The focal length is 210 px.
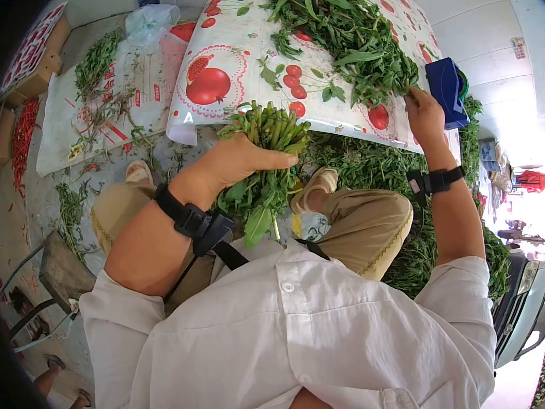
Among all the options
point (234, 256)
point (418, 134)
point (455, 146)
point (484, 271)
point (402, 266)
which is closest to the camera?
point (484, 271)

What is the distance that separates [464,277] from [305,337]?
22.8 cm

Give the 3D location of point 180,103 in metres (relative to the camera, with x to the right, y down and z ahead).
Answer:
(-0.123, -0.130, 0.232)

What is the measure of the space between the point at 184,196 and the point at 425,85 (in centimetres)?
63.1

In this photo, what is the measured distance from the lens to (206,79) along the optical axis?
0.23 metres

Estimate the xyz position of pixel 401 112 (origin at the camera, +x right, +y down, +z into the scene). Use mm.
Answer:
(271, -198, 352)

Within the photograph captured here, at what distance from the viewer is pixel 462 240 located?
0.22 m

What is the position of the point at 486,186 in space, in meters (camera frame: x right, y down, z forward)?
(3.559, -0.306, 2.073)

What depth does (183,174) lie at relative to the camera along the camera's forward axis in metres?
0.22

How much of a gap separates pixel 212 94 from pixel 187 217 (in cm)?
15.7

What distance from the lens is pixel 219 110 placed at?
0.807 feet

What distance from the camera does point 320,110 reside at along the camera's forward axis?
0.29 metres

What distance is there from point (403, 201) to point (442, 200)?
0.16 metres

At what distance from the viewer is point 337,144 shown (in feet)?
2.75

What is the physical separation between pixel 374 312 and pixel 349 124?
27.6cm

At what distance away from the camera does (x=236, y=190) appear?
26.5 centimetres

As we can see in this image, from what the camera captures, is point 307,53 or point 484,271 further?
point 307,53

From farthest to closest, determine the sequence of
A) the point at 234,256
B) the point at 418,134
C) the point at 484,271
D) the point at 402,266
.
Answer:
the point at 402,266, the point at 234,256, the point at 418,134, the point at 484,271

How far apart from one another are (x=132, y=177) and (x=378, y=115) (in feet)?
2.32

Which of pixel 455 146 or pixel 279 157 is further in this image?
pixel 455 146

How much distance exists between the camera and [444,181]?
0.25 meters

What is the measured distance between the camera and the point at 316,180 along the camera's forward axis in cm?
80.2

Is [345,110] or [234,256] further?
[234,256]
